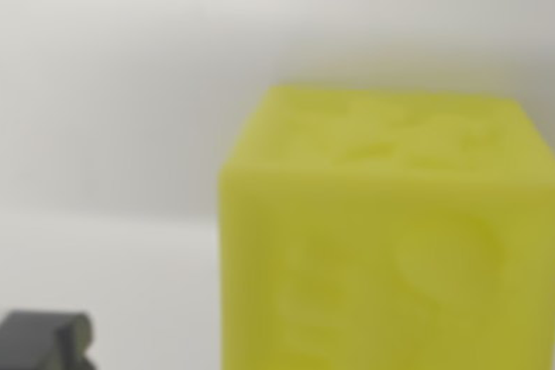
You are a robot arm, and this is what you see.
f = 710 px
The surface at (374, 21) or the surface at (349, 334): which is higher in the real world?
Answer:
the surface at (349, 334)
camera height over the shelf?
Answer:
5.9in
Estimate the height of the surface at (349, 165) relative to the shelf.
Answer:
1.8in
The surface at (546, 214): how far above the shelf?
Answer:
1.9in
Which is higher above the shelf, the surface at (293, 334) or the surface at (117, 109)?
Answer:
the surface at (293, 334)
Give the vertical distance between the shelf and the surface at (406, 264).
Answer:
1.9in
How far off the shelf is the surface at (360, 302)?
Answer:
1.9in
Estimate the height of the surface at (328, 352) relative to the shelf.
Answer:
2.0in
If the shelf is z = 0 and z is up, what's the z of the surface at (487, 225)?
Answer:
1.9in
